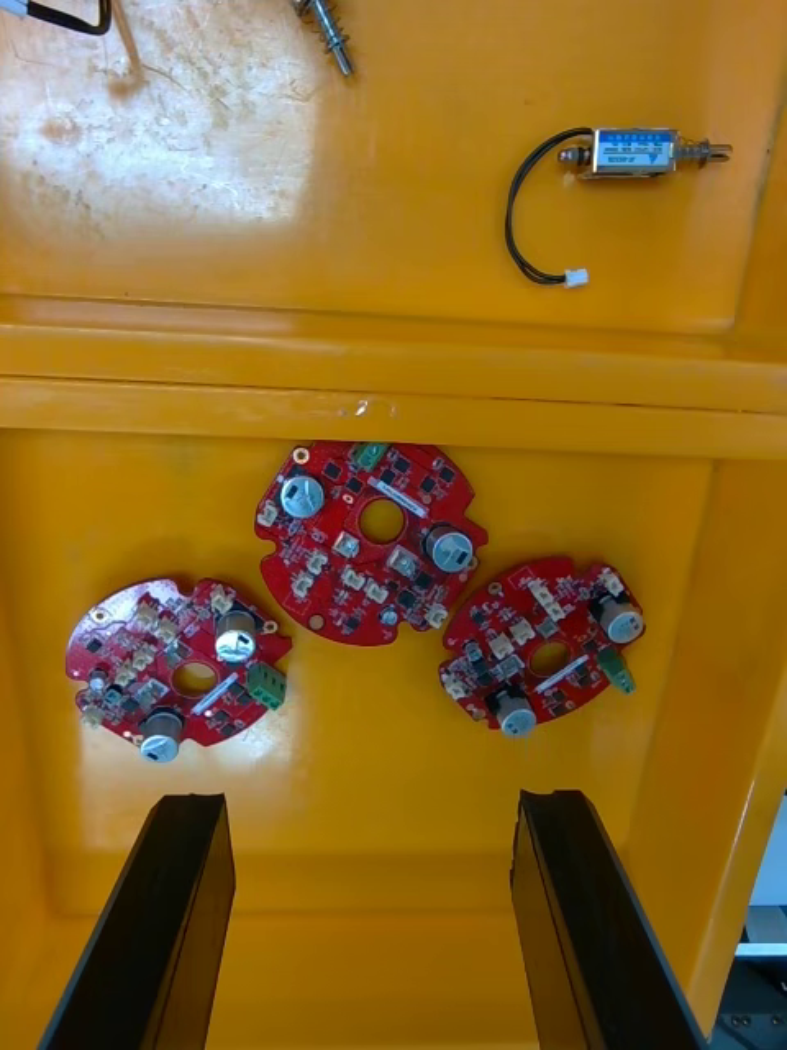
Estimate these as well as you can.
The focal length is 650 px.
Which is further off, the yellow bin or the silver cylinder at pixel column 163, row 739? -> the silver cylinder
